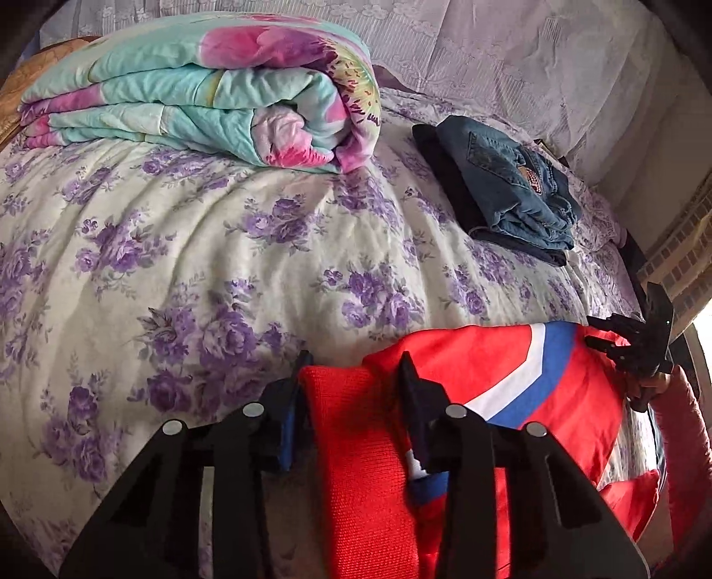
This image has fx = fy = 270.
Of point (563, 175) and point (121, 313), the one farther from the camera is point (563, 175).
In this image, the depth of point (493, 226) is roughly 26.3cm.
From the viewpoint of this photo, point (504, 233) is 27.4cm away.
